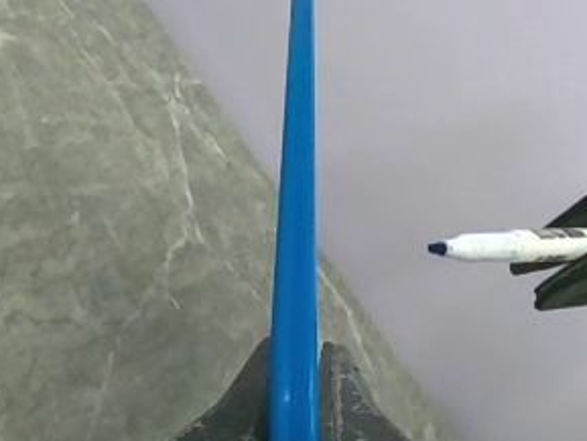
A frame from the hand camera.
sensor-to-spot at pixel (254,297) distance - 62.1 cm
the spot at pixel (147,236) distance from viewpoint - 56.1 cm
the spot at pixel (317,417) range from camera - 10.1 cm
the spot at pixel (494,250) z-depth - 22.5 cm
